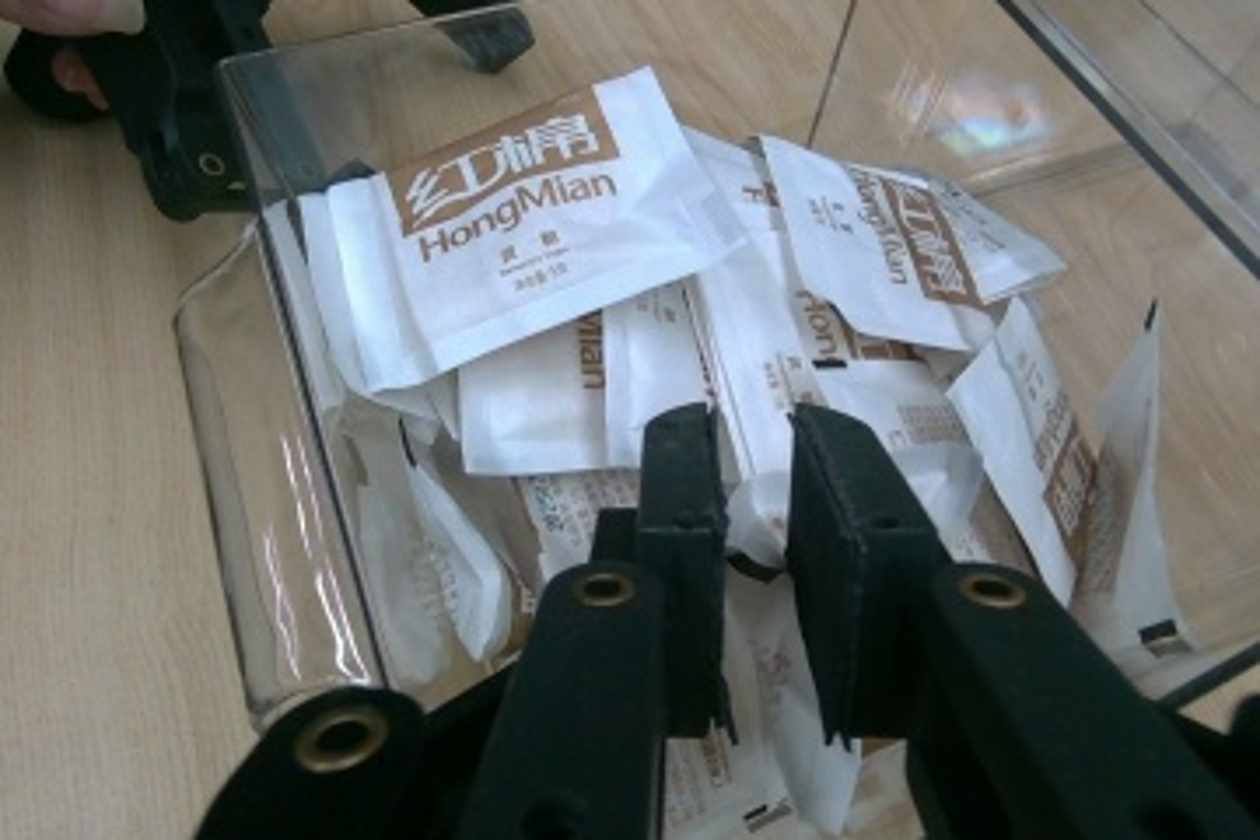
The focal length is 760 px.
how long is the thing, the white packet @ (558, 211) -> roughly 66 mm
Range to the white packet @ (558, 211)? -> roughly 134 mm
How far from the camera would you say the box @ (1233, 145) is? -> roughly 281 mm
